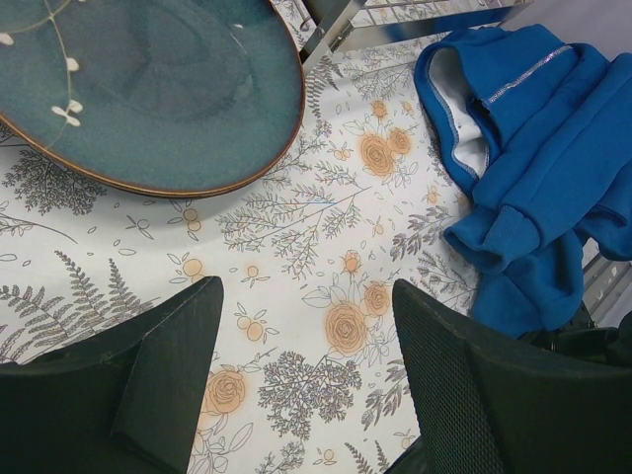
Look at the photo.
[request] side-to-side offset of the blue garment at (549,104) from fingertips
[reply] right by 280 millimetres
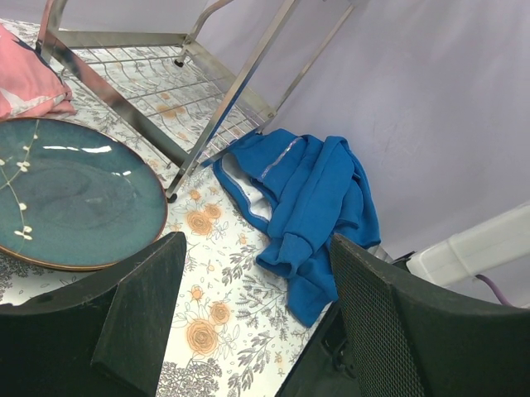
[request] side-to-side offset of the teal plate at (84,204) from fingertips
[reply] left by 200 millimetres
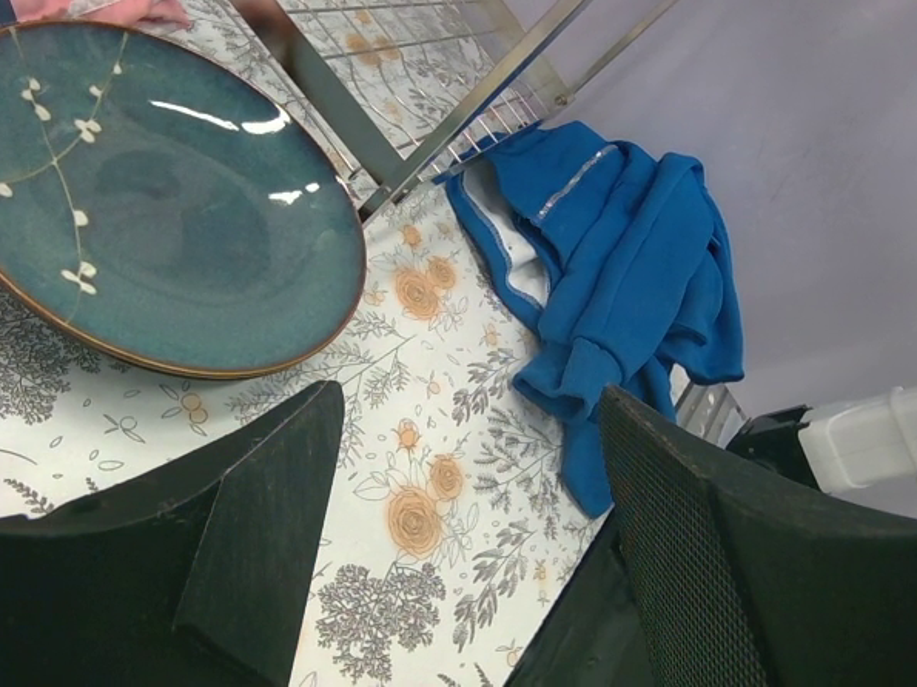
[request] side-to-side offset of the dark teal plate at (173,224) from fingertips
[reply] left by 160 millimetres
